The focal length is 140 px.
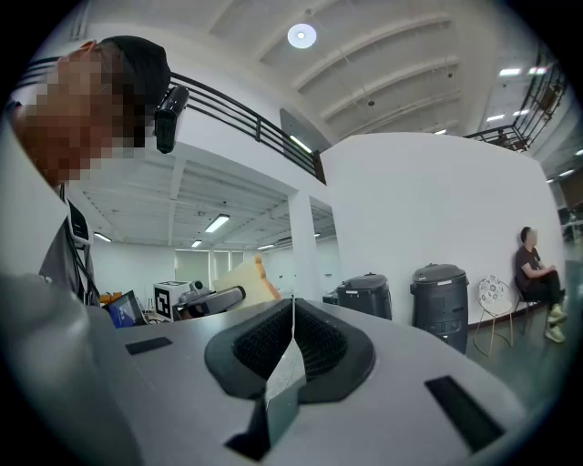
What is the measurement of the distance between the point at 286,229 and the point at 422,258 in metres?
3.980

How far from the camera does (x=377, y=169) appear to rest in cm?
204.4

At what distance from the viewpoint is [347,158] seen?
8.006 feet

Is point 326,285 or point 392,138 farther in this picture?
point 326,285

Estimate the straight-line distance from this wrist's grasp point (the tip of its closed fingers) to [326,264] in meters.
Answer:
5.662

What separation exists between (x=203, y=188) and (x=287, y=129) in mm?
4072

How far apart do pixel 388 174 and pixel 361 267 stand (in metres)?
1.607

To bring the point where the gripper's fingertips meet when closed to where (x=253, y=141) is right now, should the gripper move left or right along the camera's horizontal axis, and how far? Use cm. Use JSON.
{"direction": "left", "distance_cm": 47.5}

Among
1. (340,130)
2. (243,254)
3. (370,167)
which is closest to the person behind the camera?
(370,167)

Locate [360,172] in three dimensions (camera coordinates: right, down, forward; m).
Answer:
(1.200, -1.092, 2.255)

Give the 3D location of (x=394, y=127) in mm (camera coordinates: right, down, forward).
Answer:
(4236, -4409, 4202)

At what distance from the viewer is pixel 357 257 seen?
2.187 metres

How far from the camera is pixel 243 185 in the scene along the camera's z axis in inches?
79.29

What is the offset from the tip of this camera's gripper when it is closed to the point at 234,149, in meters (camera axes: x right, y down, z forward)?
(-0.596, -0.898, 1.117)

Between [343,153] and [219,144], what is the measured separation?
234.0cm

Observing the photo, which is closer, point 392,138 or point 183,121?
point 183,121

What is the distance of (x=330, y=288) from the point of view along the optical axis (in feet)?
17.105

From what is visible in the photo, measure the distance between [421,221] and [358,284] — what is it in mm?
1321

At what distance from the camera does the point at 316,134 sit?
3526mm

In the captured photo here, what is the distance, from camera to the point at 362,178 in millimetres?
2232

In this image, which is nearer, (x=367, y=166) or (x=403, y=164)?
(x=403, y=164)

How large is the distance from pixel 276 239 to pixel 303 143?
4096mm

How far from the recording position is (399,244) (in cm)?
176.3

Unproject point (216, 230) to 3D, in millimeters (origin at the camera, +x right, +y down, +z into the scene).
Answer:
(-2386, -61, 3942)

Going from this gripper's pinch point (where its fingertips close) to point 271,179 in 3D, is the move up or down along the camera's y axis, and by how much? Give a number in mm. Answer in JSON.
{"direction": "up", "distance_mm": 691}

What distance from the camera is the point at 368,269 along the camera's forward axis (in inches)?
80.27

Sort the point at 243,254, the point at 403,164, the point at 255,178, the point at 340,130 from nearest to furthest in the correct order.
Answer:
the point at 255,178 < the point at 403,164 < the point at 340,130 < the point at 243,254
